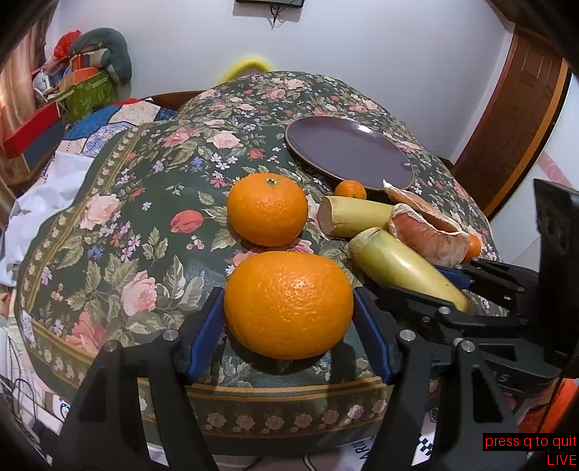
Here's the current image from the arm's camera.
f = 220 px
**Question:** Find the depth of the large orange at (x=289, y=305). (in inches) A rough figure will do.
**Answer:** 3 inches

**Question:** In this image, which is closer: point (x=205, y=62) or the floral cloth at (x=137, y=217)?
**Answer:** the floral cloth at (x=137, y=217)

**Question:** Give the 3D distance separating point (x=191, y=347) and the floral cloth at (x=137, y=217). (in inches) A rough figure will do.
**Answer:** 6 inches

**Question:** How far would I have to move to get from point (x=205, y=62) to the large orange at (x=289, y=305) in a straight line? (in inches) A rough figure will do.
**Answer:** 62 inches

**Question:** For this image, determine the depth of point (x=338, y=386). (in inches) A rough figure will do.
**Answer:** 4 inches

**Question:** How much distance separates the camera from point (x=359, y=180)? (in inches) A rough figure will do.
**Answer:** 10 inches

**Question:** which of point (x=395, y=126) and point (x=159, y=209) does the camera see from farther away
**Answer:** point (x=395, y=126)

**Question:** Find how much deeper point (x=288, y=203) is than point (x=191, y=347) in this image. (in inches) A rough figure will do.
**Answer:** 3 inches

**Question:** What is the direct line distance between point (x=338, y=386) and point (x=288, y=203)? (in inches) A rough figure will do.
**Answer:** 5 inches

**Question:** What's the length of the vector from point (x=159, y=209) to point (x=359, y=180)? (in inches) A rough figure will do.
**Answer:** 9 inches

